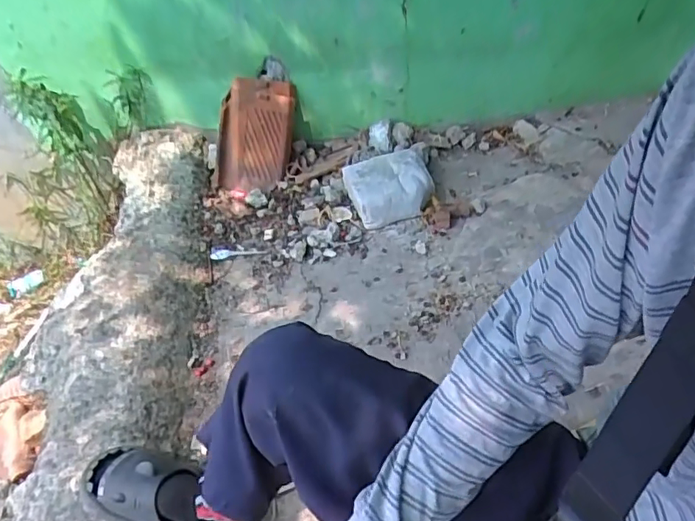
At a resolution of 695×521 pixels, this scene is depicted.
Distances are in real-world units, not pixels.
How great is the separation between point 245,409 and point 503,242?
999 mm

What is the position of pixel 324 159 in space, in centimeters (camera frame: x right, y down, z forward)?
(-7.2, -32.7, 176.2)

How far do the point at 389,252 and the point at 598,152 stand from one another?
0.76m

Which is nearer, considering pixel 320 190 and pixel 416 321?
pixel 416 321

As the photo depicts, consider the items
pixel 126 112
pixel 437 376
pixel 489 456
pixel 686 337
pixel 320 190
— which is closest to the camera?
pixel 686 337

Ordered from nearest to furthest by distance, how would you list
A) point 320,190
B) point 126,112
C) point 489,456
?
point 489,456, point 320,190, point 126,112

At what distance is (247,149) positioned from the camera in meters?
1.71

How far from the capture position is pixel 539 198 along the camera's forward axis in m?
1.50

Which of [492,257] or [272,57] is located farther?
[272,57]

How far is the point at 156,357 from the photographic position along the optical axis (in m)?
1.20

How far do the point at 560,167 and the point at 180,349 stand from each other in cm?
118.2

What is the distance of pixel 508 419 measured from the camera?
451 mm

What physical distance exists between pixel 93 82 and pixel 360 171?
98.8 centimetres

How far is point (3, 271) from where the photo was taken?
7.298 ft

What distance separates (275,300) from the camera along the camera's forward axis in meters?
1.36

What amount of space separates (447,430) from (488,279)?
0.89m

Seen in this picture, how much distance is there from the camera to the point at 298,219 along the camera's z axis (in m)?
1.55

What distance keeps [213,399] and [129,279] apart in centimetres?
40.1

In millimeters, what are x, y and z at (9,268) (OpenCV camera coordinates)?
(-1320, 33, 2248)

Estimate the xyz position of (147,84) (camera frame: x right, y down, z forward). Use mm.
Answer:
(-651, -578, 1837)

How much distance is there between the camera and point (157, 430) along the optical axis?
108.6 cm

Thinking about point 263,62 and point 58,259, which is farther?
point 58,259

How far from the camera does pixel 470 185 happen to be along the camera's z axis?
62.30 inches
